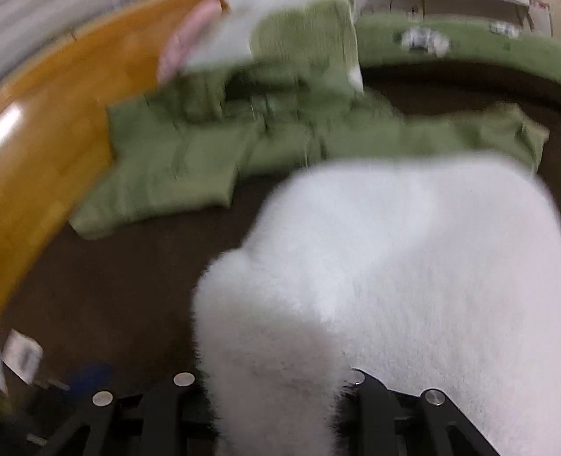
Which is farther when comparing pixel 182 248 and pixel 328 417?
pixel 182 248

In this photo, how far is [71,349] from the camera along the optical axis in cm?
26.9

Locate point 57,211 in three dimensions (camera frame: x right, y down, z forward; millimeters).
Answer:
(-622, -68, 579)

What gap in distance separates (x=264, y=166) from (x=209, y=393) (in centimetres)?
33.1

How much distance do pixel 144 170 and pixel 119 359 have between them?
1.026 feet

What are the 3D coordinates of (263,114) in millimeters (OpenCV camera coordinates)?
(-31, -226, 509)

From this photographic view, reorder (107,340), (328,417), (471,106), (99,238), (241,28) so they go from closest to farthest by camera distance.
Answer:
(328,417) < (107,340) < (471,106) < (99,238) < (241,28)

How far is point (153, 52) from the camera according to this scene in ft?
2.459

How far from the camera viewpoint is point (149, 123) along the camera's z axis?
64.4cm

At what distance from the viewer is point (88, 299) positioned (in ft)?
1.080

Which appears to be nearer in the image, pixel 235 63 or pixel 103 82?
pixel 235 63

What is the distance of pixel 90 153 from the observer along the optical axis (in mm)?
642

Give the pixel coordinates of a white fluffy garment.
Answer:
(422,272)

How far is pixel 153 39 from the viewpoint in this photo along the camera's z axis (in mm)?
738

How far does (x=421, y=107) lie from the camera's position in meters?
0.402

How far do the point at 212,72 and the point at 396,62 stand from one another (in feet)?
1.209

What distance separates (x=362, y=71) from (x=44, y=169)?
839mm

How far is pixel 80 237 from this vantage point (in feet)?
1.571
